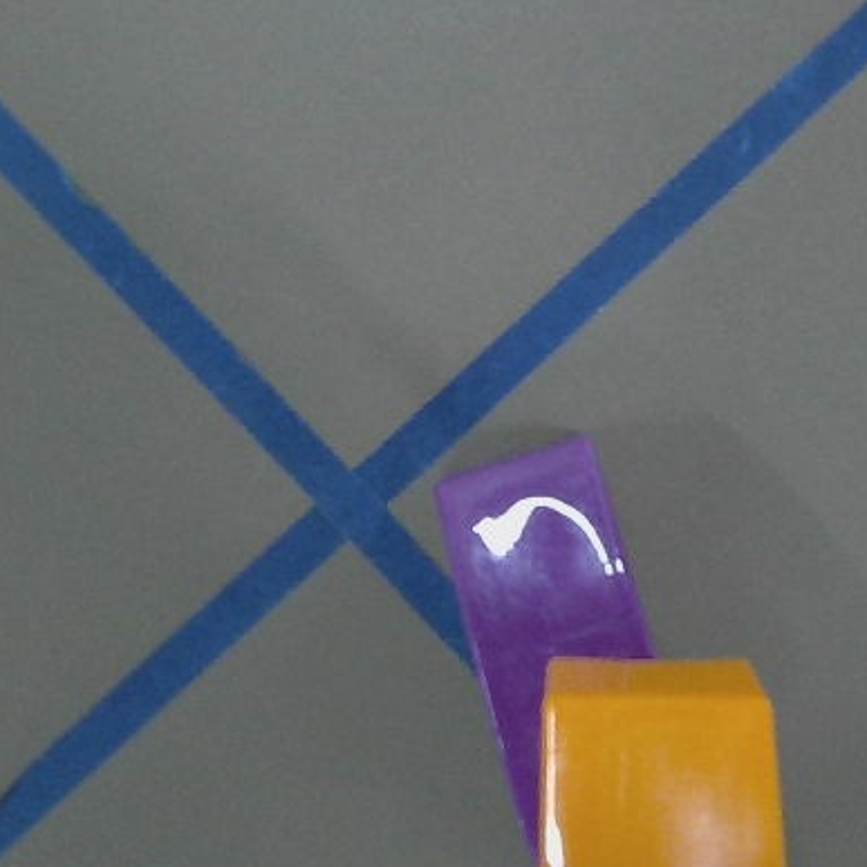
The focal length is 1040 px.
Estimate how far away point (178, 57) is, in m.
0.208
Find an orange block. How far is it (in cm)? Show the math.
Pixel: (664, 836)
Edge pixels: (543, 793), (778, 793)
Span in pixels = 778 − 543 = 235 px
Real span ≈ 3.1 cm
Distance from the camera = focal length × real span / span in pixels = 1040 × 3.1 / 235 = 13.7 cm
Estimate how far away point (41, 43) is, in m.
0.208
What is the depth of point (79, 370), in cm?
21.0
